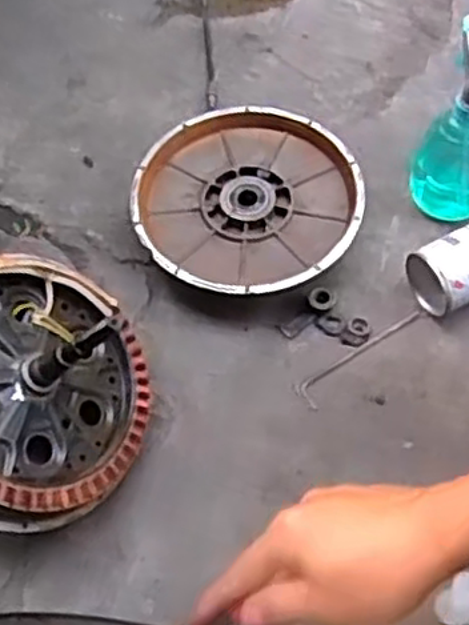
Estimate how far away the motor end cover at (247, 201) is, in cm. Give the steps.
Opposite edges: (128, 201), (365, 201)
True size: about 23.7 cm
Size in pixels = 365 - 128 = 237 px
Focal length: about 840 px
Distance = focal length * true size / size in pixels = 840 * 23.7 / 237 = 84.0 cm
